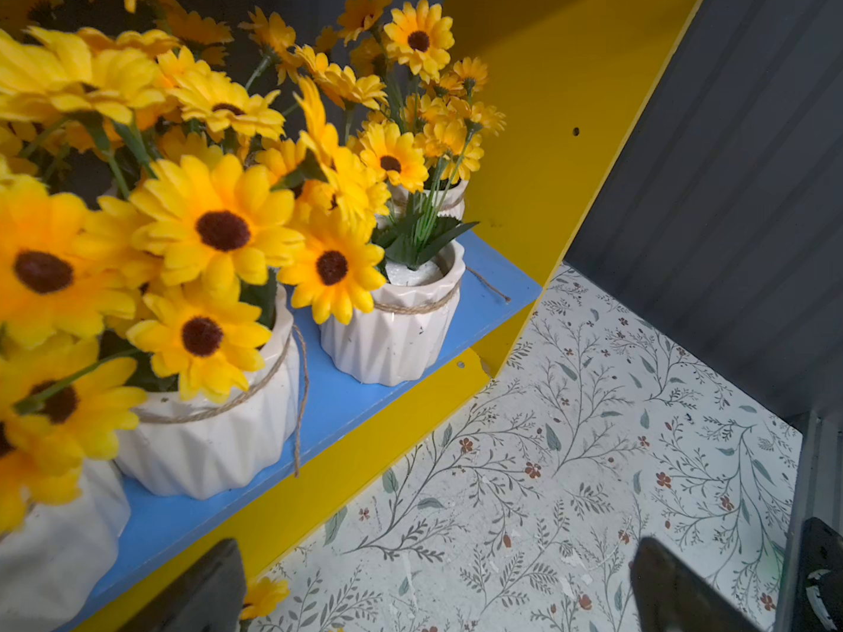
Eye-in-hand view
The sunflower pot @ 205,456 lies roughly 0.124 metres from the fingertips.
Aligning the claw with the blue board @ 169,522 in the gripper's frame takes 0.125 metres left and 0.072 metres down.
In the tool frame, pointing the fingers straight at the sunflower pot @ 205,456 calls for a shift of 0.099 metres left and 0.034 metres down.
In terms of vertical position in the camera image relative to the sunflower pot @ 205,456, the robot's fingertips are further down.
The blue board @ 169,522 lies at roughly 0.187 metres from the camera.
